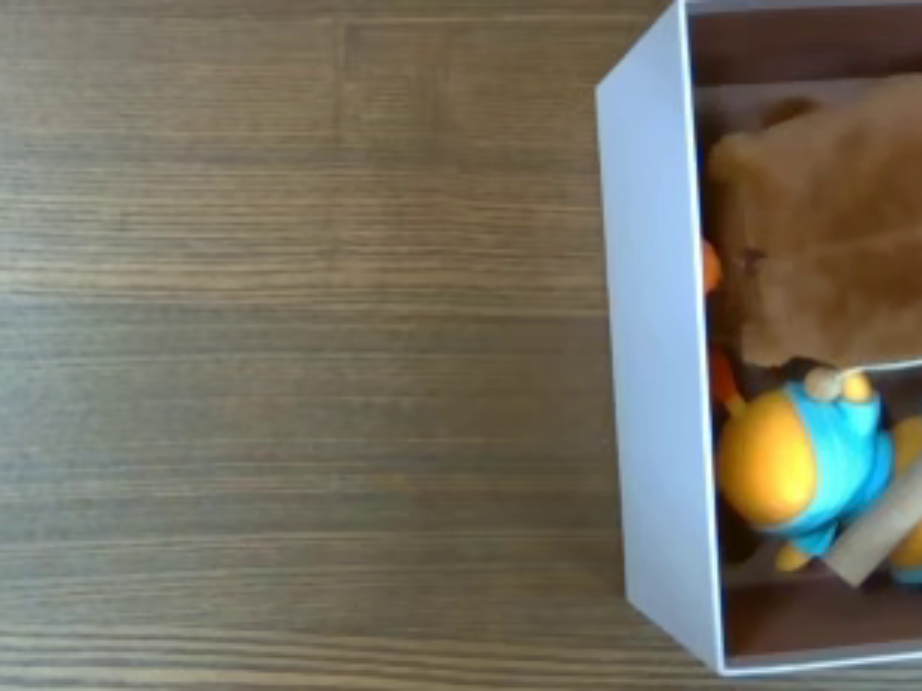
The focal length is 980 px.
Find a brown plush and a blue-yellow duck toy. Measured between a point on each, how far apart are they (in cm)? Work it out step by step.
Brown plush: at (872, 232), depth ≈ 28.6 cm
Blue-yellow duck toy: at (812, 461), depth ≈ 31.5 cm
Difference across the image ≈ 6.9 cm
Depth difference = 31.5 − 28.6 = 2.9 cm
Straight-line distance = √(difference across the image² + depth difference²) = √(6.9² + 2.9²) = 7.5 cm
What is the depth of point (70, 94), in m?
0.345
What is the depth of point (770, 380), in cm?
34.2
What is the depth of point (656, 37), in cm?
28.4
